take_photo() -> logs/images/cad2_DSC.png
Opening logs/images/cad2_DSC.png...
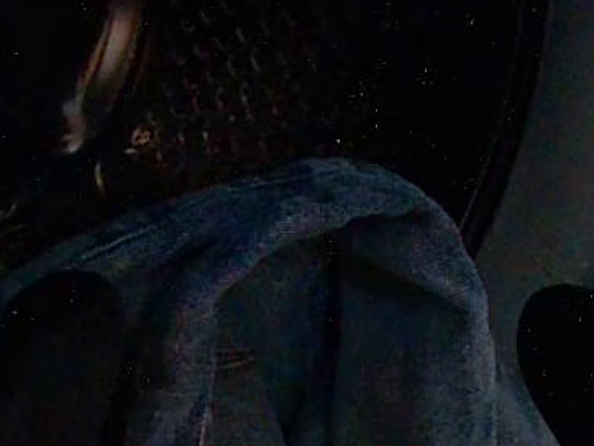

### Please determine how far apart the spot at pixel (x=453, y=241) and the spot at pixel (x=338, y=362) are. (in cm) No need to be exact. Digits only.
5

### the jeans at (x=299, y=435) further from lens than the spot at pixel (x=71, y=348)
Yes

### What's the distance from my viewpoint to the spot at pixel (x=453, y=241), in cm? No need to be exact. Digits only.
21

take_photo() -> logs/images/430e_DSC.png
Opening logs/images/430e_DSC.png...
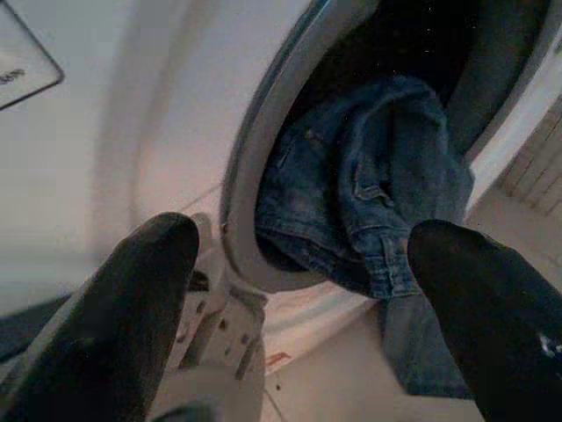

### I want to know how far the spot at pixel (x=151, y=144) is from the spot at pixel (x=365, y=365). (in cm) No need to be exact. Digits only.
63

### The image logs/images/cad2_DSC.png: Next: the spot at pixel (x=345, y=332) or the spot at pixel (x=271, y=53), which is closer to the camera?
spot at pixel (x=345, y=332)

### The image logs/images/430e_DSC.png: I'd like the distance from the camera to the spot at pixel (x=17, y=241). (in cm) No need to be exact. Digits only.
13

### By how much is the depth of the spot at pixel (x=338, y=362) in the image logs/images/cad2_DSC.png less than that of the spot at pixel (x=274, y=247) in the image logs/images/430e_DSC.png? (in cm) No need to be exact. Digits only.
7

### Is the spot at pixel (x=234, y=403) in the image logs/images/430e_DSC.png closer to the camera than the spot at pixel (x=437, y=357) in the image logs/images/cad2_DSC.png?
No

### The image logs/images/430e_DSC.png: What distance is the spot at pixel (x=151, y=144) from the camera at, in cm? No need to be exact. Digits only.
15

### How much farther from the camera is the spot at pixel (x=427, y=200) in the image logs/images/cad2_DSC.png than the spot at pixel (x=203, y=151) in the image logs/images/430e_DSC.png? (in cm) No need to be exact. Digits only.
4

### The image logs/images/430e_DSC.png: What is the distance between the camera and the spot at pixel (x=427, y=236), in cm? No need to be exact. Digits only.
10

